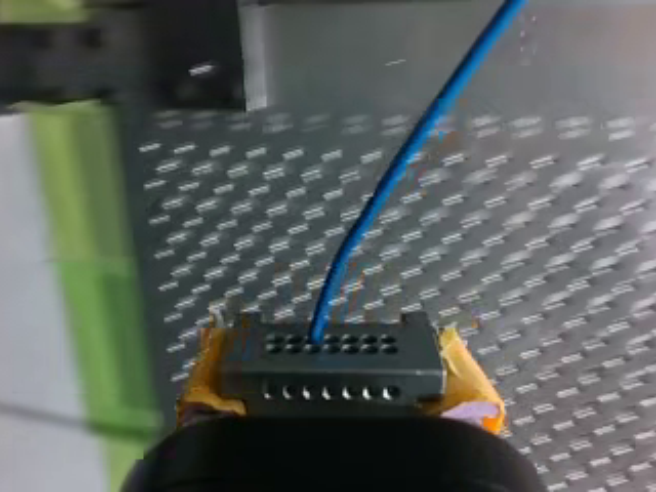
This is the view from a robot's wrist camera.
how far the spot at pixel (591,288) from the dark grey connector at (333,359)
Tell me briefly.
I'd say 22.7 centimeters.
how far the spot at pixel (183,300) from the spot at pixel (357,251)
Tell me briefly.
I'd say 10.9 centimeters.
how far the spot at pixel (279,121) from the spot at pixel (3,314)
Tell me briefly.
I'd say 22.6 centimeters.
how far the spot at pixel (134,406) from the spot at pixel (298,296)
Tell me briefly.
I'd say 14.0 centimeters.
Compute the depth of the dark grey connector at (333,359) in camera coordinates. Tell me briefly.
About 11.5 centimeters.
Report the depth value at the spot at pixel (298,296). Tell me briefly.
Approximately 33.9 centimeters.
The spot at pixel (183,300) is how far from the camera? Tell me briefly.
35.6 centimeters, roughly.
